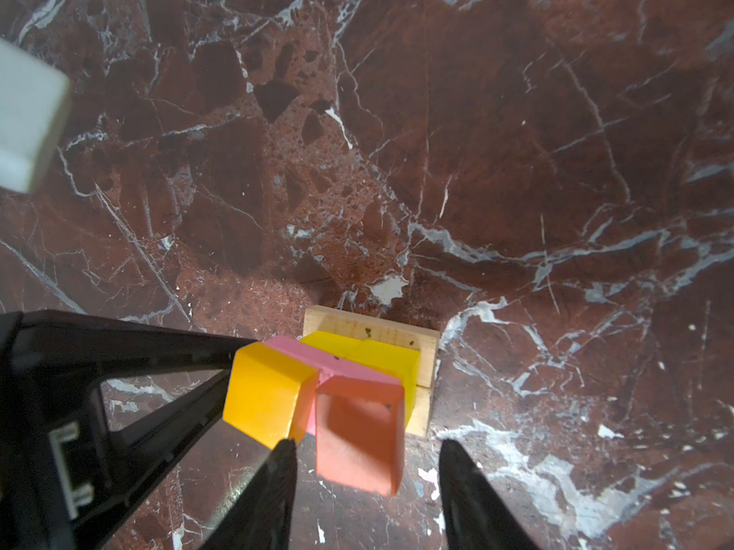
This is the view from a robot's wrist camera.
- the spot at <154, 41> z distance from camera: 22.3 cm
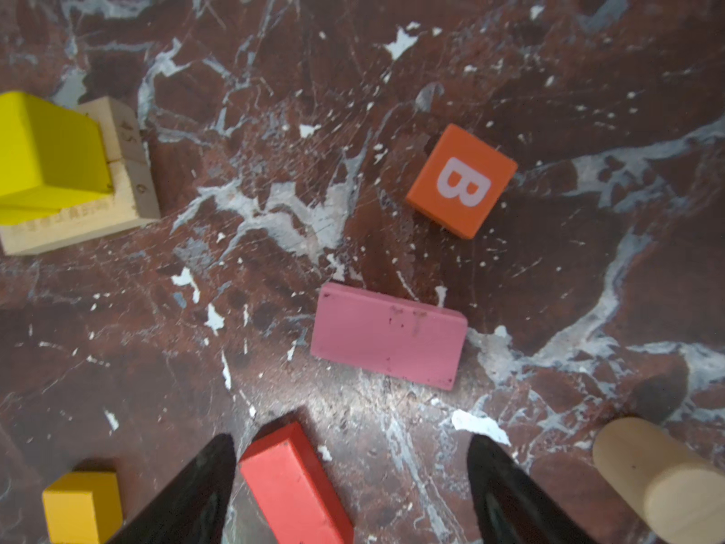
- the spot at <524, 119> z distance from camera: 12.7 cm
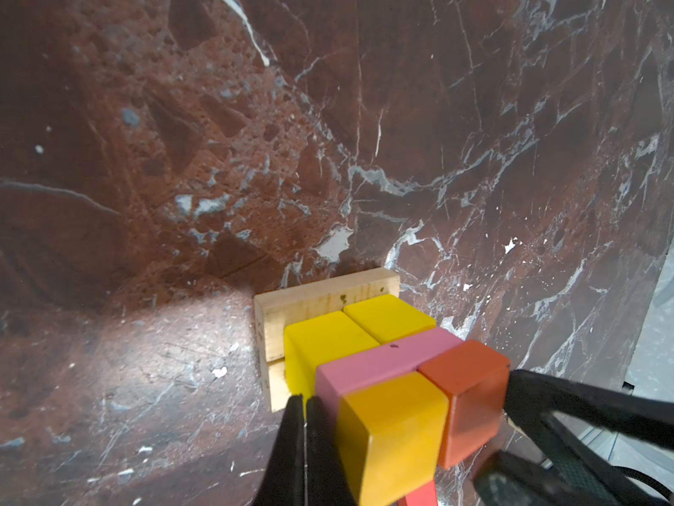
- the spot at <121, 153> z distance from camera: 8.8 cm
